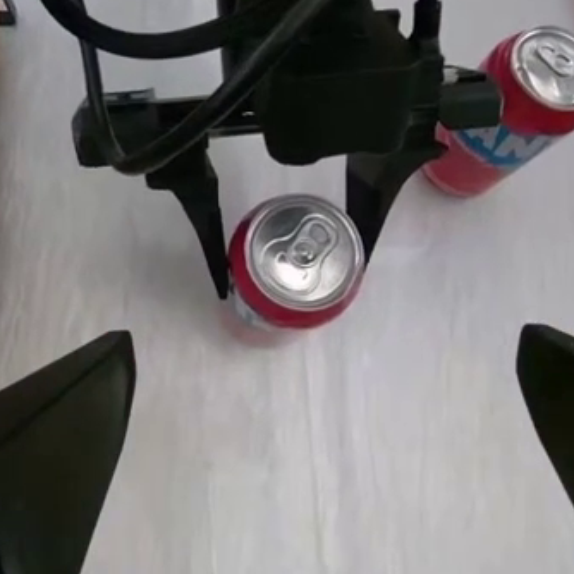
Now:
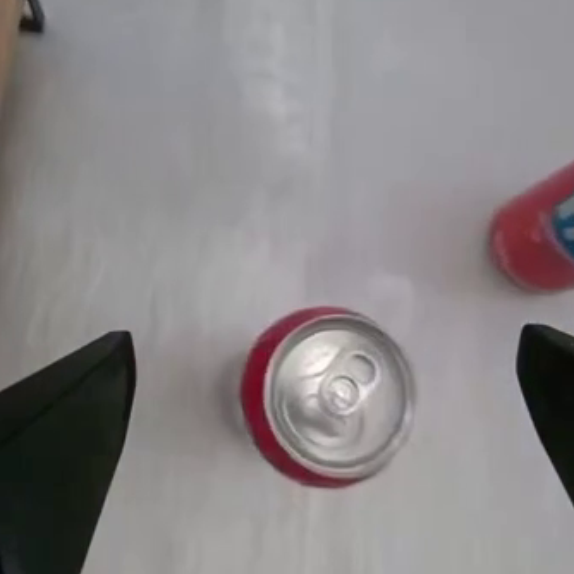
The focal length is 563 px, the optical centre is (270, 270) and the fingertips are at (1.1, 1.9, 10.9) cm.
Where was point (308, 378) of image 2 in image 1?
[278, 246]
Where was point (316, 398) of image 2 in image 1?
[287, 258]
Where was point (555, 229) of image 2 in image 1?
[460, 131]
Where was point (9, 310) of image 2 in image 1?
[18, 255]
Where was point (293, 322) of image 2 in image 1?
[258, 211]
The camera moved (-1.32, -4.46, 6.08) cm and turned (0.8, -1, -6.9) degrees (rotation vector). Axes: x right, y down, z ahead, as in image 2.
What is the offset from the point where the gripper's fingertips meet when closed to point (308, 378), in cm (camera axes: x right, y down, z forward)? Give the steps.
Same point in image 1: (278, 246)
Lens distortion: small
With the camera's turn undone = (278, 246) rotated by (-0.8, 1, 6.9) degrees = (290, 256)
Shift in y = 256 − 378 = -122 px
Pixels from centre = 256 − 270 = -14 px
Depth = (focal length × move down − pixels from centre × move ahead) ÷ shift = (563 × (-4.46) − (-14) × 6.08) ÷ (-122) = (-2510.98 − (-85.12)) ÷ (-122) = -2425.86 ÷ (-122) = 19.9 cm
Right of the camera = (x − centre x) × depth ÷ focal length = (308 − 270) × 19.9 ÷ 563 = 1.3 cm
Down from the camera = (y − centre y) × depth ÷ focal length = (378 − 270) × 19.9 ÷ 563 = 3.8 cm
Offset = (right, down, depth) − fingertips = (1.3, 3.8, 19.9) − (1.1, 1.9, 10.9) = (0.2, 1.9, 9.0) cm
Would the fingertips close on that exact spot? no
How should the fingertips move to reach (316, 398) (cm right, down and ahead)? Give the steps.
Same point in image 1: (287, 258)
Lens distortion: small
With the camera's turn undone = (287, 258) rotated by (-0.8, 1, 6.9) degrees = (298, 269)
Shift in y = 269 − 398 = -129 px
Pixels from centre = 269 − 270 = -1 px
Depth = (focal length × move down − pixels from centre × move ahead) ÷ shift = (563 × (-4.46) − (-1) × 6.08) ÷ (-129) = (-2510.98 − (-6.08)) ÷ (-129) = -2504.9 ÷ (-129) = 19.4 cm
Right of the camera = (x − centre x) × depth ÷ focal length = (316 − 270) × 19.4 ÷ 563 = 1.6 cm
Down from the camera = (y − centre y) × depth ÷ focal length = (398 − 270) × 19.4 ÷ 563 = 4.4 cm
Offset = (right, down, depth) − fingertips = (1.6, 4.4, 19.4) − (1.1, 1.9, 10.9) = (0.5, 2.5, 8.5) cm
Would the fingertips close on that exact spot? no
